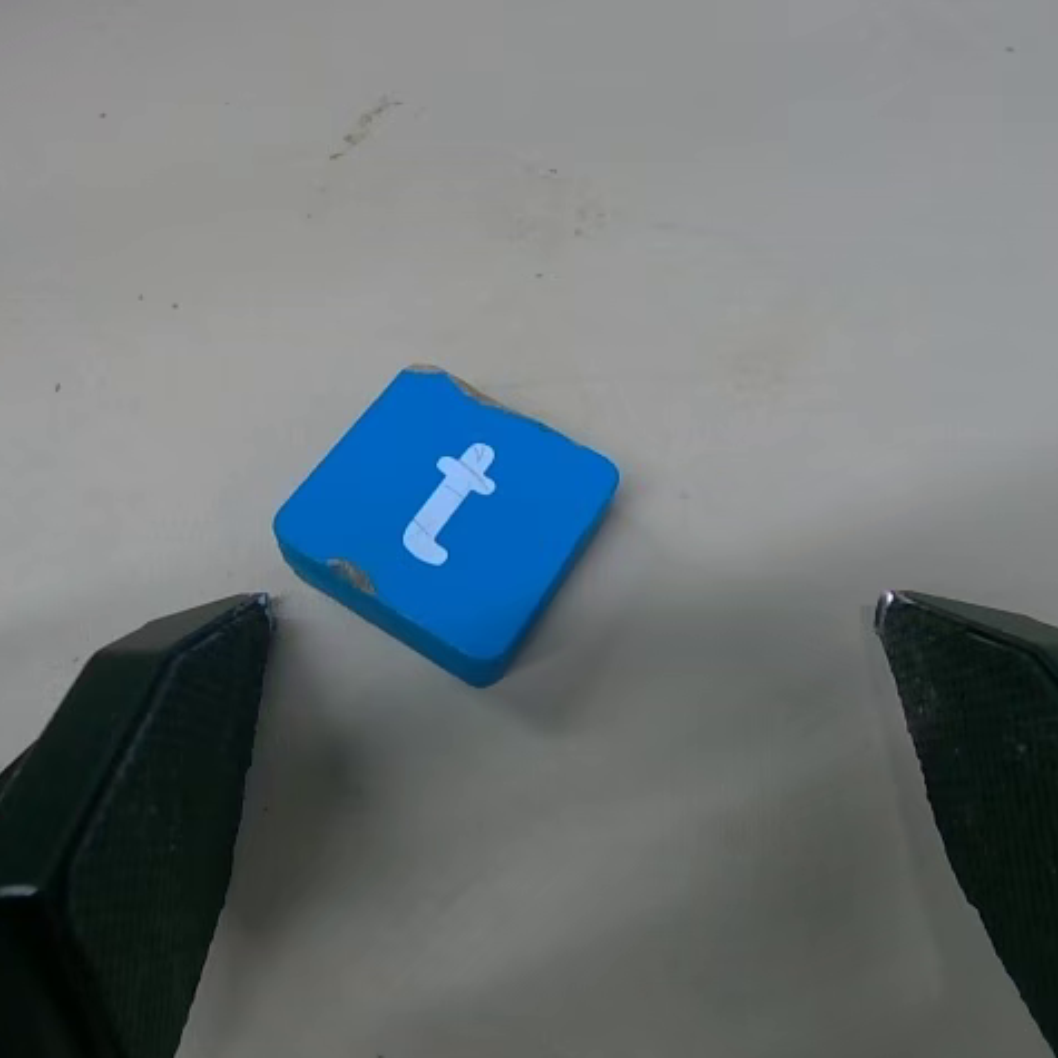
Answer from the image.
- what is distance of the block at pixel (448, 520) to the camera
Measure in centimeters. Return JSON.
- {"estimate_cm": 10.1}
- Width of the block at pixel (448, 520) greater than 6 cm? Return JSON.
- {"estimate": false}
